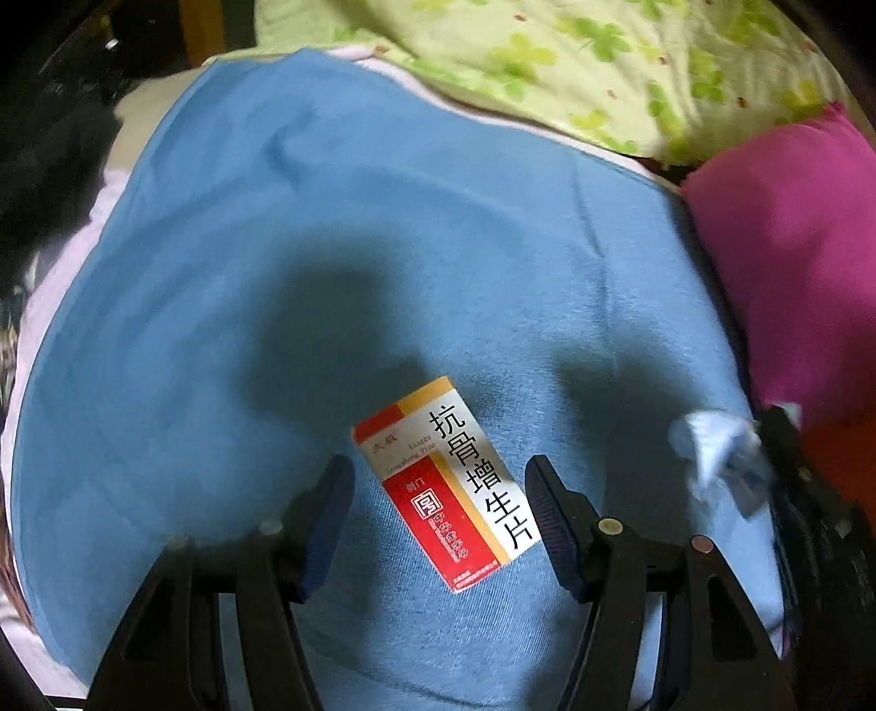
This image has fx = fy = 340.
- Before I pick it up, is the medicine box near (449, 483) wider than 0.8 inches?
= Yes
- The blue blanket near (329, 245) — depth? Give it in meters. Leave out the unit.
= 0.219
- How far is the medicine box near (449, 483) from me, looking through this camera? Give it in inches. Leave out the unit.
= 4.6
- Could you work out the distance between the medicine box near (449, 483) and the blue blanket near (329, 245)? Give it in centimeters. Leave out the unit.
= 18.5
